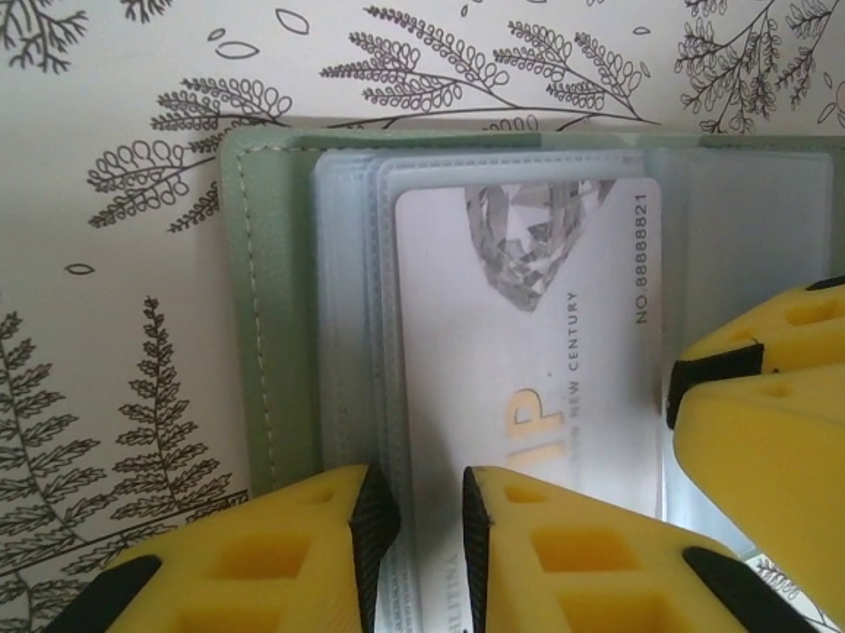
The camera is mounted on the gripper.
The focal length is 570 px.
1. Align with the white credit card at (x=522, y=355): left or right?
Should be right.
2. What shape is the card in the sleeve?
Rectangle with rounded corners
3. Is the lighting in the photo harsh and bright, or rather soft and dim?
Rather soft and dim
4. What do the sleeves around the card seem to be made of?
Clear plastic
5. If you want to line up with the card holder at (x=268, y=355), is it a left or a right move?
Easy: left.
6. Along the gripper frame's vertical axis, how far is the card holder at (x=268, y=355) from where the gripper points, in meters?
0.02 metres up in the wrist view.
